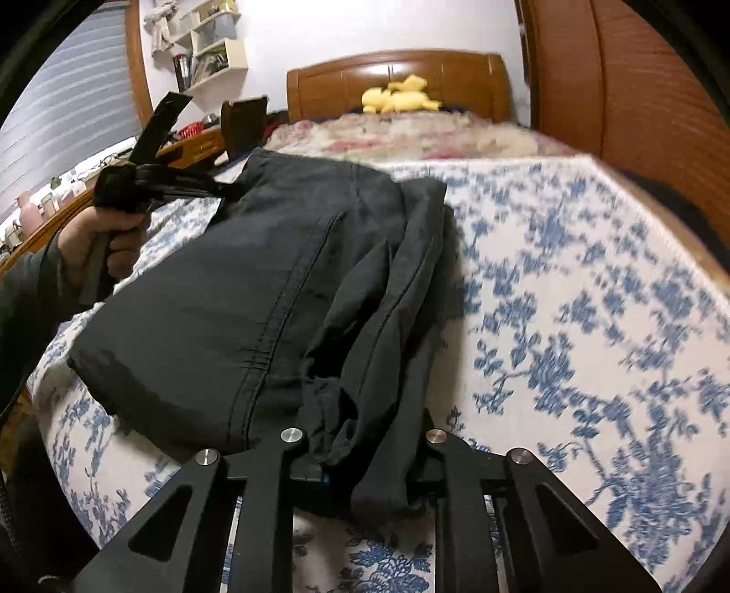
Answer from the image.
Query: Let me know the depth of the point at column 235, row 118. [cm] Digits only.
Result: 124.5
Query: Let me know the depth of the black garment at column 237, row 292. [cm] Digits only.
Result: 15.6
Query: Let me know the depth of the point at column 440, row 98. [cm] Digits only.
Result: 153.4
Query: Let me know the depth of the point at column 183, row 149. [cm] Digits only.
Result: 136.7
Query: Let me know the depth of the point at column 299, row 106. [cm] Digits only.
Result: 172.9
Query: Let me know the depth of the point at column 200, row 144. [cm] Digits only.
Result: 149.5
